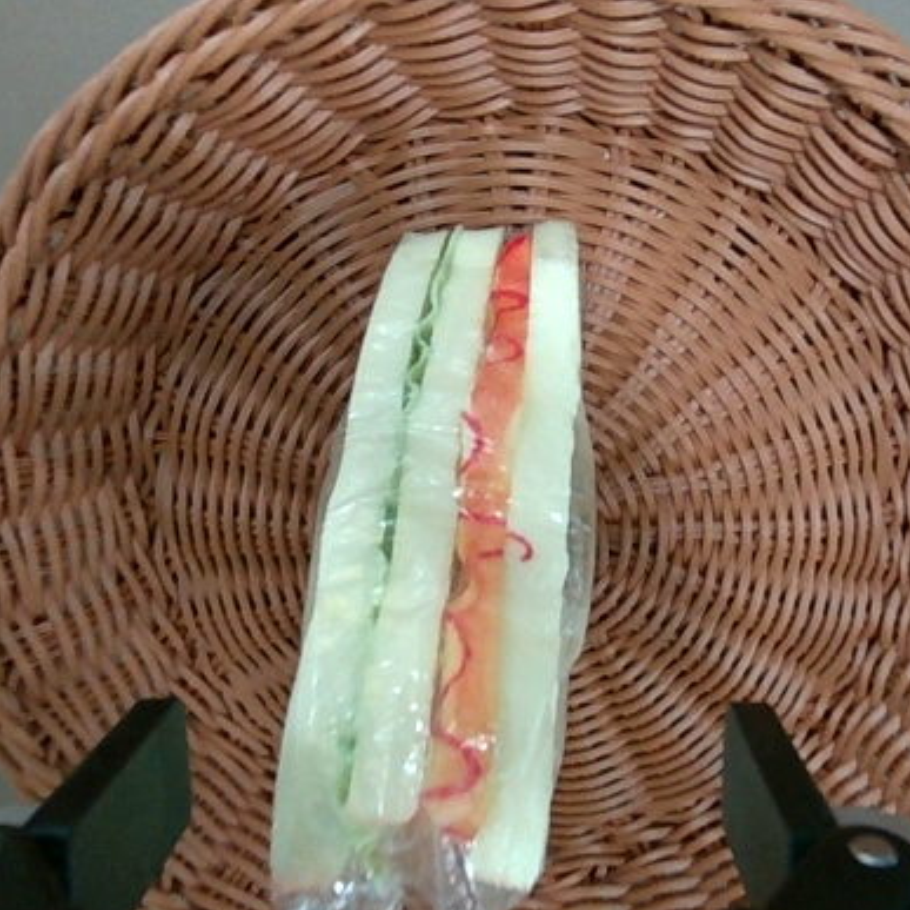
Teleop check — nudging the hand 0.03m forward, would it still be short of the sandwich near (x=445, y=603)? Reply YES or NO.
NO
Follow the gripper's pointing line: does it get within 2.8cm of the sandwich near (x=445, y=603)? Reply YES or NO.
YES
